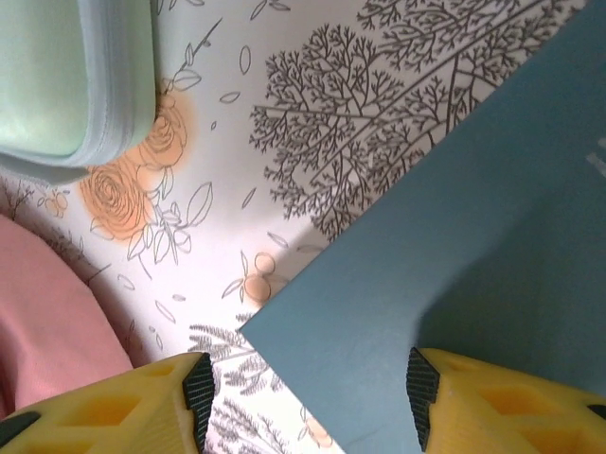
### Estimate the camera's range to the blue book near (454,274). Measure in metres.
0.089

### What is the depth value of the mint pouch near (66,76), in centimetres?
9.3

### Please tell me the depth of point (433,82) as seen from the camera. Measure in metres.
0.088

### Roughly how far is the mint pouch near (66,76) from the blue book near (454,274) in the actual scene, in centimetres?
10.9

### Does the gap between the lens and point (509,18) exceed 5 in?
no

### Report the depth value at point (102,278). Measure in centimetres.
17.7

